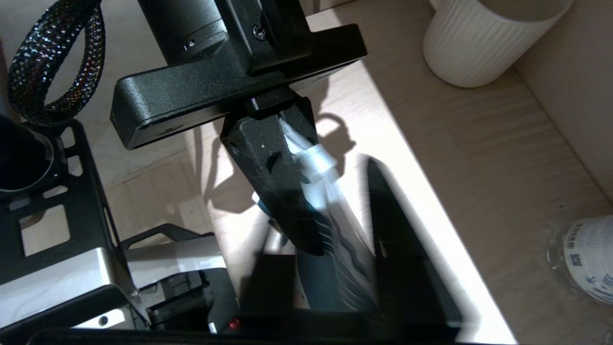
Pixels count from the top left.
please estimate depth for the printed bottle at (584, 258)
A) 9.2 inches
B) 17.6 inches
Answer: A
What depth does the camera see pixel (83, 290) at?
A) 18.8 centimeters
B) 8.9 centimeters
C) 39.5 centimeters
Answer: C
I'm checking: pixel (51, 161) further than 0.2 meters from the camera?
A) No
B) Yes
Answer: B
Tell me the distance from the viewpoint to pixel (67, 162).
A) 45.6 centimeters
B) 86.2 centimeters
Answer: A
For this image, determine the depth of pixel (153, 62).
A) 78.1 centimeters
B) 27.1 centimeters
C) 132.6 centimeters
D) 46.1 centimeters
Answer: C
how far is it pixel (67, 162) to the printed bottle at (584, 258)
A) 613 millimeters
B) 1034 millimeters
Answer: A
